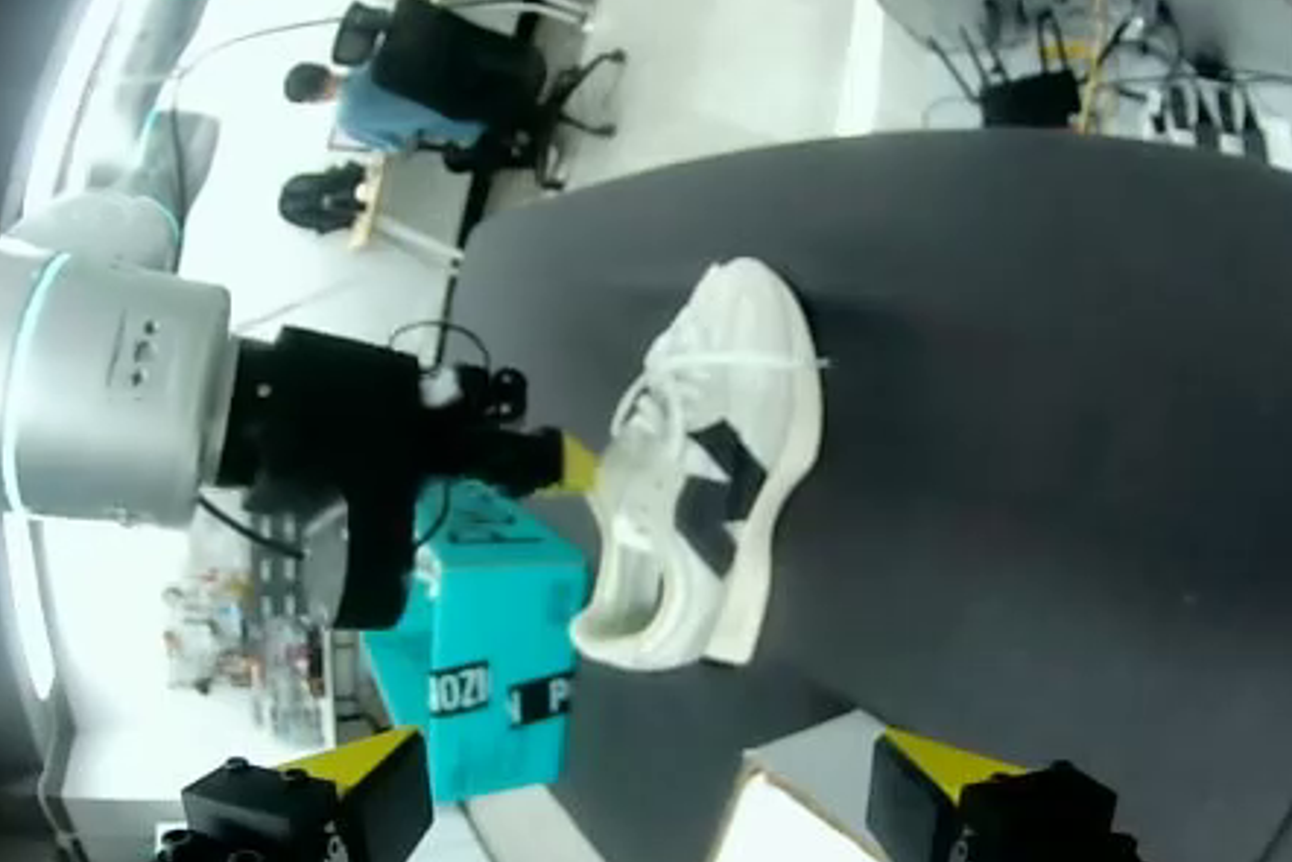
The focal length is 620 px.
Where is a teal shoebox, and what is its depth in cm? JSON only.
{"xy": [472, 667], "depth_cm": 56.5}
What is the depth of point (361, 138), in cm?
185.8
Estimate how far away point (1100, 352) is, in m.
0.242
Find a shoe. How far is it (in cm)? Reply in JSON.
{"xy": [714, 445], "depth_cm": 38.1}
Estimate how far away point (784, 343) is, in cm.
37.7
